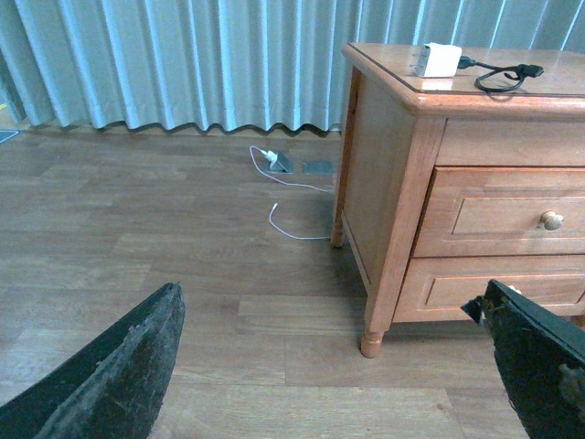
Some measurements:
Say which is nearer to the lens: pixel 432,117 or pixel 110,123.
pixel 432,117
Between pixel 504,153 and pixel 322,288, what's the distance? (in centimeters)
52.0 cm
Is pixel 504,153 farther from the camera than pixel 83,89? Reply YES or NO.
NO
Tell me how far it is between pixel 83,89 and pixel 110,123. (in centimeters)
17.6 cm
Depth estimate for pixel 315,202, please. (in centimeters)
121.5 cm
how far is it pixel 432,117 to pixel 315,202
(in centimeters)
80.0 cm
depth of pixel 322,288
(in centimeters)
87.5 cm
